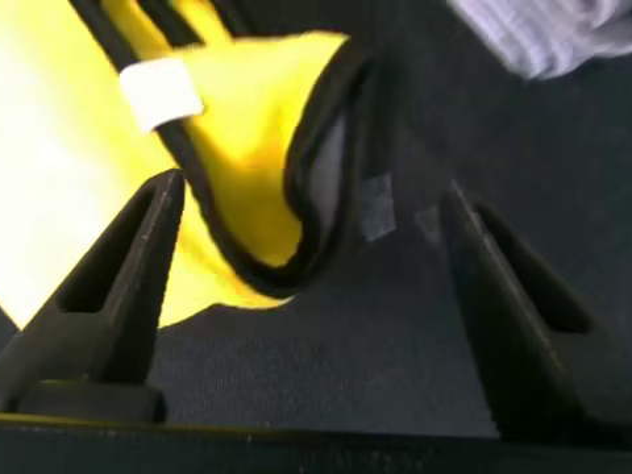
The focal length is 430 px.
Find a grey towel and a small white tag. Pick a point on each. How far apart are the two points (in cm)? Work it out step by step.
Grey towel: at (545, 34), depth ≈ 16.4 cm
Small white tag: at (156, 83), depth ≈ 14.7 cm
Gap in the image plane ≈ 14.9 cm
Depth gap = 16.4 - 14.7 = 1.7 cm
Total distance = √(gap in the image plane² + depth gap²) = √(14.9² + 1.7²) = 15.0 cm
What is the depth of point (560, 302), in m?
0.095
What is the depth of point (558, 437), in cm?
7.9
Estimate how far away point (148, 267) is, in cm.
10.0
